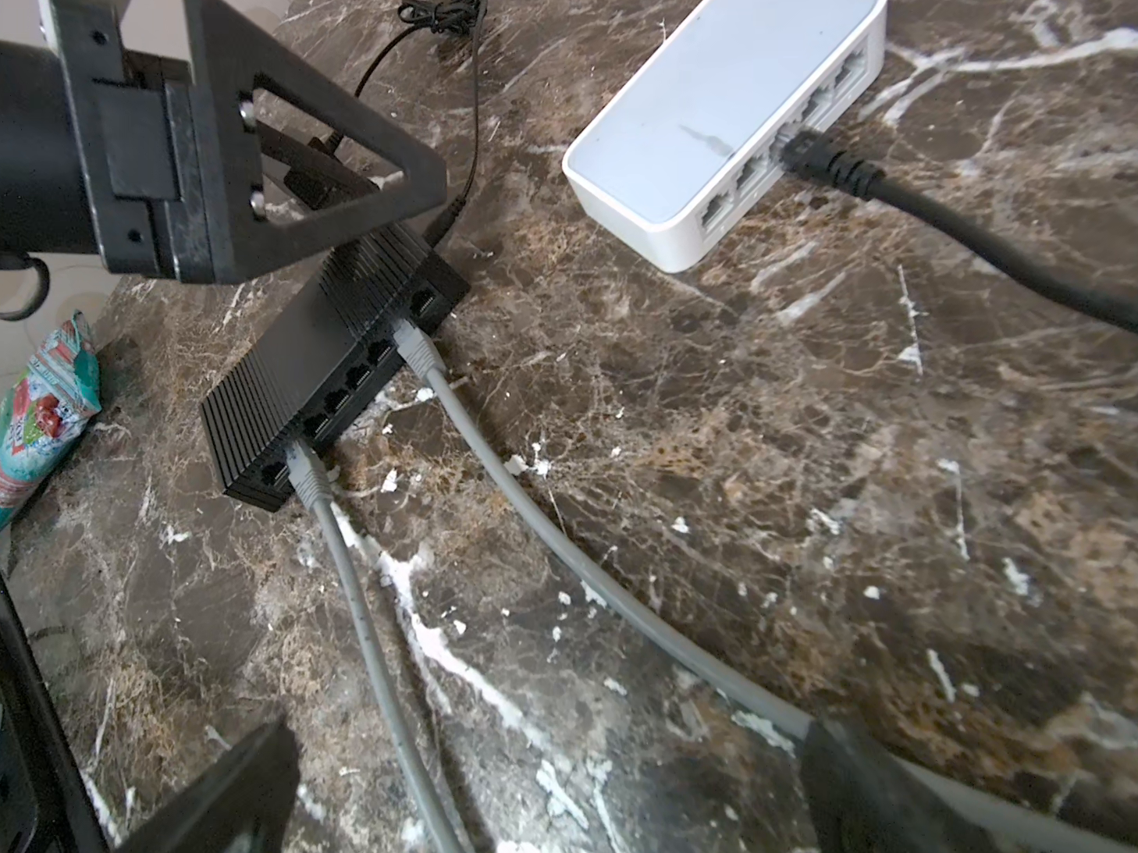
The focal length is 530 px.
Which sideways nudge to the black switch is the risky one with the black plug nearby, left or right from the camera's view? Right
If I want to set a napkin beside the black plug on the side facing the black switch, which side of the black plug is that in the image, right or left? Left
